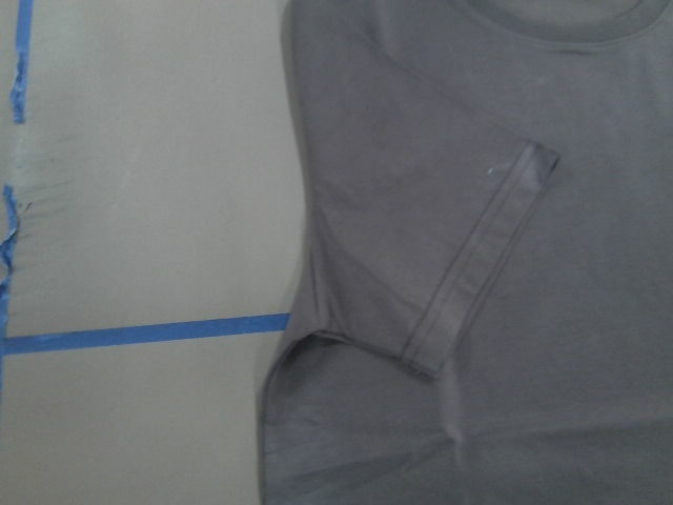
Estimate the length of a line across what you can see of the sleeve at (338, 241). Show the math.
Physical span ≈ 19.5 cm
Edge pixels: (289, 334), (426, 80)
Span in pixels = √((426 - 289)² + (334 - 80)²) = 289 px
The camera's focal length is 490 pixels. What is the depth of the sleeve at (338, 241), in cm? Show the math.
Distance = focal length · physical span / span in pixels = 490 · 19.5 / 289 = 33.1 cm
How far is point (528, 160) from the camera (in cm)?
32.3
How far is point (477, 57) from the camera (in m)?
0.345
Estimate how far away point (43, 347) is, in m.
0.281
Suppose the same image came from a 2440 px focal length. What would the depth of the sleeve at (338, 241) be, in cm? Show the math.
Distance = focal length · physical span / span in pixels = 2440 · 19.5 / 289 = 164.6 cm
